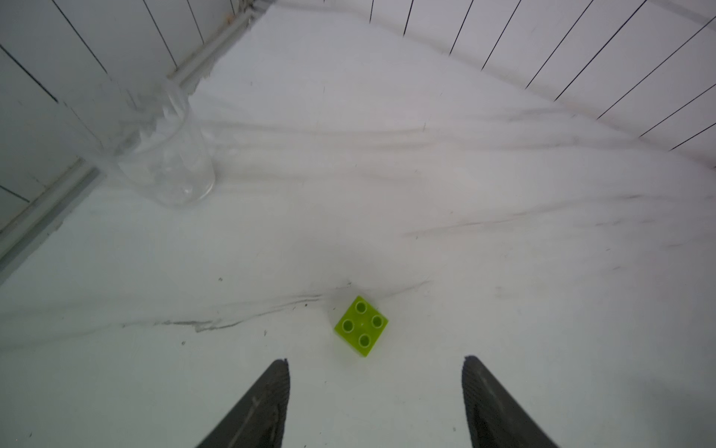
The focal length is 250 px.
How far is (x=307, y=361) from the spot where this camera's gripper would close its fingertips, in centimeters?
11.4

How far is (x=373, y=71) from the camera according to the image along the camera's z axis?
33.2 cm

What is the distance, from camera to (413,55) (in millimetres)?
364

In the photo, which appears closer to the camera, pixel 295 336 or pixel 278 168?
pixel 295 336

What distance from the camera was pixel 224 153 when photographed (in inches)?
9.54

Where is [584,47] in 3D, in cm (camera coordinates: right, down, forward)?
(28.3, -22.1, 33.4)

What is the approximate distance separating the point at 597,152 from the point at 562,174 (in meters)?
0.092

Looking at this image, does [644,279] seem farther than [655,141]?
No

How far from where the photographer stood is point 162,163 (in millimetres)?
190

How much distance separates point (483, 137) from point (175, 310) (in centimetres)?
36.0

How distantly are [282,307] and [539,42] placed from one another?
44.5 centimetres

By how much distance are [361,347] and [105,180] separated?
248 mm

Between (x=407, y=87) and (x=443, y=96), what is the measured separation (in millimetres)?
51

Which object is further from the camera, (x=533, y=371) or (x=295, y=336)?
(x=533, y=371)

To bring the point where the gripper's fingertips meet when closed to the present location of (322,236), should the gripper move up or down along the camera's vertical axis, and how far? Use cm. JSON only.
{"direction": "up", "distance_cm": 4.0}

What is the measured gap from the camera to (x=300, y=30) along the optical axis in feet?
1.100

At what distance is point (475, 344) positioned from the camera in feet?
0.716

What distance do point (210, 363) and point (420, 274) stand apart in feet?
0.576

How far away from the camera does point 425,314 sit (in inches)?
8.66

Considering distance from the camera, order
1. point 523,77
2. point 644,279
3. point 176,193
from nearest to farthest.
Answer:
point 176,193, point 644,279, point 523,77

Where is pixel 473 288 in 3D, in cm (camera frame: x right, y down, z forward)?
(9.7, 5.6, 23.9)

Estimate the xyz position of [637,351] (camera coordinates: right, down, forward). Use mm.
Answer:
(263, 117, 248)

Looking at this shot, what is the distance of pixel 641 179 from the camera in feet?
1.172

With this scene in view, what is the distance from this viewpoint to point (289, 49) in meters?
0.317

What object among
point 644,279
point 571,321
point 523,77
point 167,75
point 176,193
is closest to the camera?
point 176,193

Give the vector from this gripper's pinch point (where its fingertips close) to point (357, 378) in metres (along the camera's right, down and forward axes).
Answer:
(-0.011, 0.058, 0.095)

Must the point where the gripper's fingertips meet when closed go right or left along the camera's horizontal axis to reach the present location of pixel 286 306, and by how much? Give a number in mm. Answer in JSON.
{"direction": "left", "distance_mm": 68}
